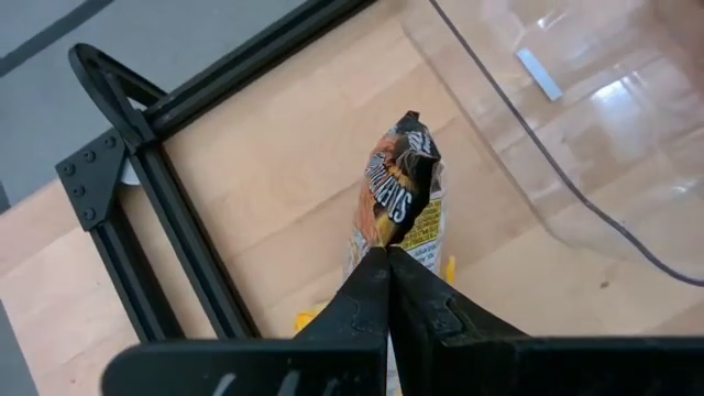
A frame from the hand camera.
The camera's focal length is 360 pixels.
Operator: So how far away from us is pixel <100, 336> in this picture? Tell me briefly.
Robot: That's 27.8 centimetres.
Operator: Which object lies further away from the lens, pixel <26, 88> or pixel <241, 94>? Tell me briefly.
Robot: Pixel <26, 88> is the farther one.
Operator: Depth reading at pixel <482, 322>? Tell me briefly.
Robot: It's about 6.0 centimetres away.
Operator: how far away is pixel <187, 73> from the camera in this shot
Tell me briefly.
Robot: 129.3 centimetres from the camera.
Operator: What's the distance from my viewpoint to pixel <193, 234>? Tell me briefly.
Robot: It's about 26.4 centimetres away.
